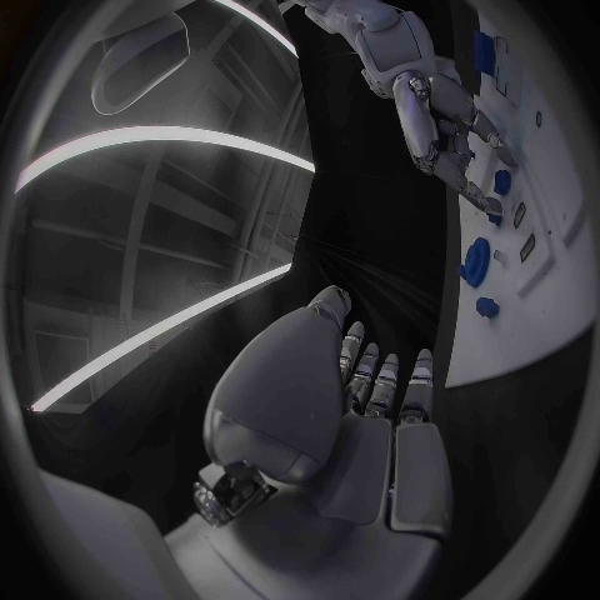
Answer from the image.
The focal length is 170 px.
Which has the lower depth value, pixel (439, 360) or pixel (398, 220)?
pixel (439, 360)

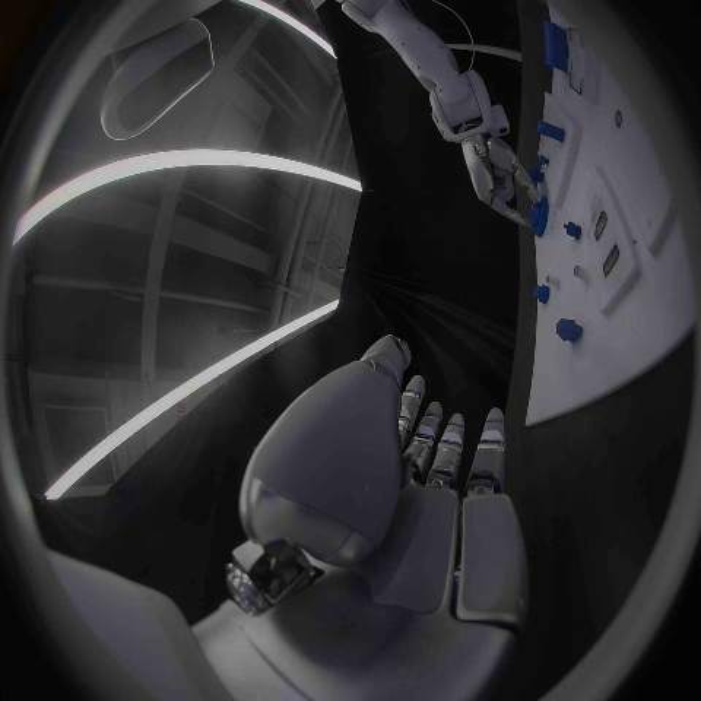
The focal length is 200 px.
Which has the lower depth value, pixel (468, 282) or pixel (190, 266)?
pixel (468, 282)

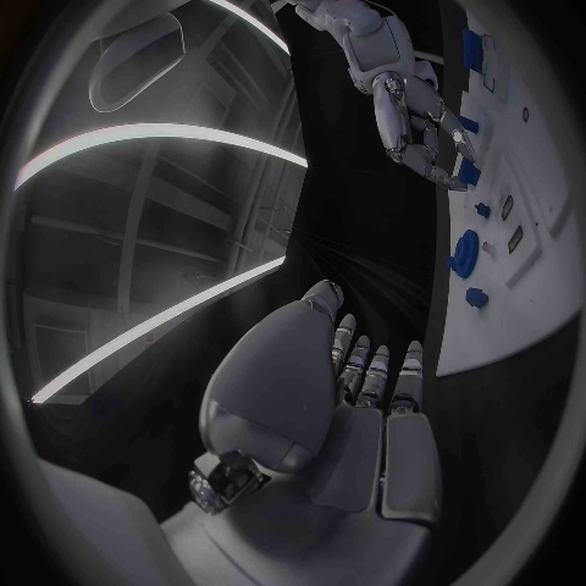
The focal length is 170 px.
Which has the lower depth value, pixel (382, 188) or pixel (225, 162)?
pixel (382, 188)

